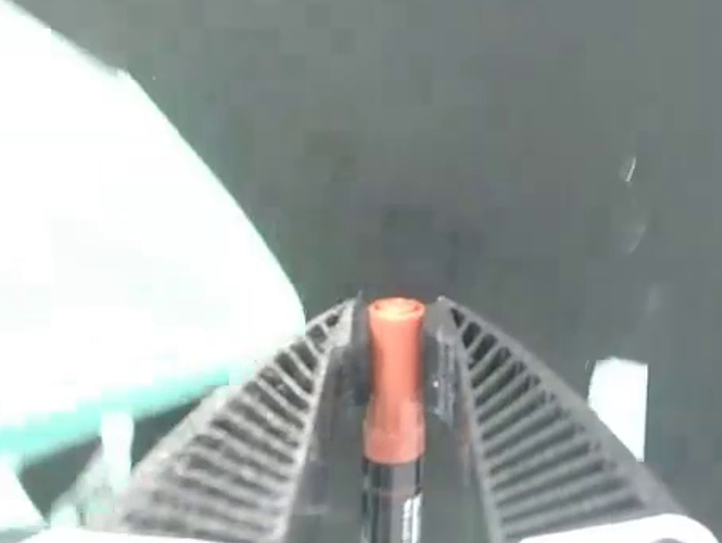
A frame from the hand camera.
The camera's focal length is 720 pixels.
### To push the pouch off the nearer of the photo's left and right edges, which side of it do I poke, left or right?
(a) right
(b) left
(a) right

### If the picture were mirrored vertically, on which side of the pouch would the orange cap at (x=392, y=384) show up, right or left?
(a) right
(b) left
(a) right

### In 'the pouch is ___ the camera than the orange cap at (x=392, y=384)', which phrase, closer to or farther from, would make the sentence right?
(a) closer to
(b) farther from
(b) farther from

